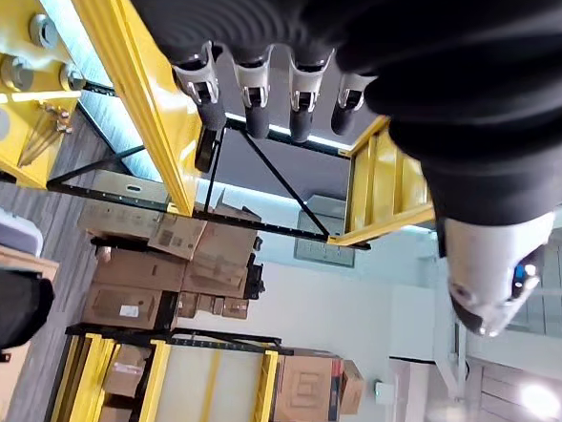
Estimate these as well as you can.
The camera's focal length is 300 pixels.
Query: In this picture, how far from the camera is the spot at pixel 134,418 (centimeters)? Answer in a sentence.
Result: The range from the camera to the spot at pixel 134,418 is 181.9 centimeters.
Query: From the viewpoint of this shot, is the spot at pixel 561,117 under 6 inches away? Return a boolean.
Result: True
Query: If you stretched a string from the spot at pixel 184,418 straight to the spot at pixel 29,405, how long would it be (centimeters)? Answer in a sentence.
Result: A string stretched from the spot at pixel 184,418 to the spot at pixel 29,405 would measure 102.0 centimeters.
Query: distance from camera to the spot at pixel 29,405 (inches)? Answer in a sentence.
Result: The distance between the lens and the spot at pixel 29,405 is 58.7 inches.
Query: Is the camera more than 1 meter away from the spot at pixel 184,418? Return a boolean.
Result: True
